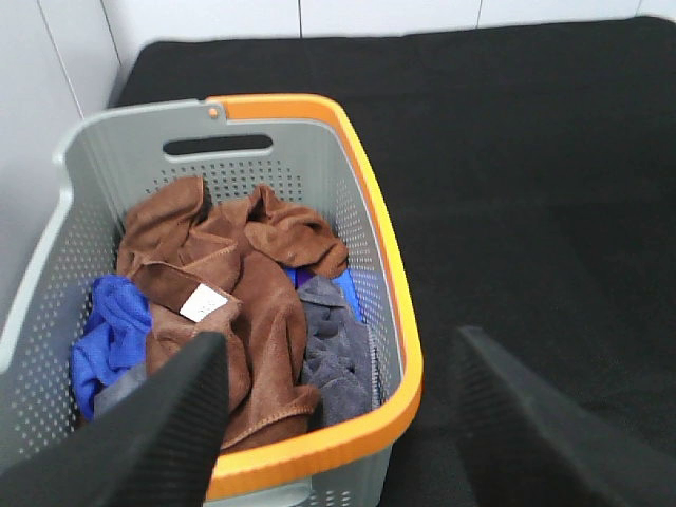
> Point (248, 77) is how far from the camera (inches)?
38.0 inches
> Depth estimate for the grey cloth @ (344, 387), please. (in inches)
15.1 inches
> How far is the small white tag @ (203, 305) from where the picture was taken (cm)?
41.4 centimeters
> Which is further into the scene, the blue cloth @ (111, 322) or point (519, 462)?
The blue cloth @ (111, 322)
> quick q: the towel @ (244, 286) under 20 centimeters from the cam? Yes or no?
No
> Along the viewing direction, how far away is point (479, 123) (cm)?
83.8 centimeters
